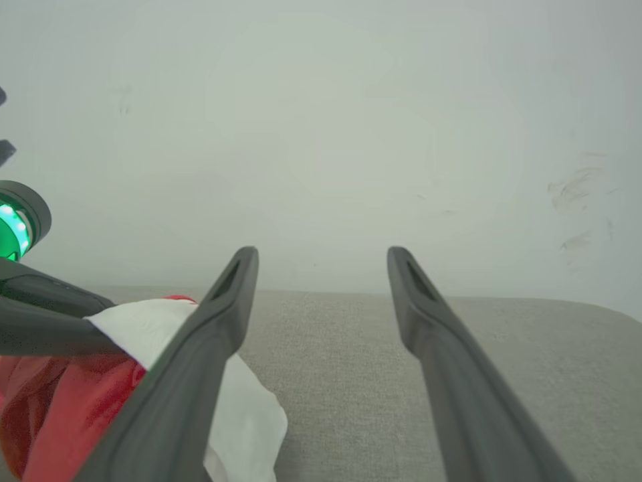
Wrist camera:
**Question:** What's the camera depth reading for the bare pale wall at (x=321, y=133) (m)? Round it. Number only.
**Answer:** 0.52

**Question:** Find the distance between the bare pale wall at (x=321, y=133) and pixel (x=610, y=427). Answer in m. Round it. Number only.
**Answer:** 0.48

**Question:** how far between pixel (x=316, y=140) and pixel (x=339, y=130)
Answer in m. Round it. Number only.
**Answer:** 0.04

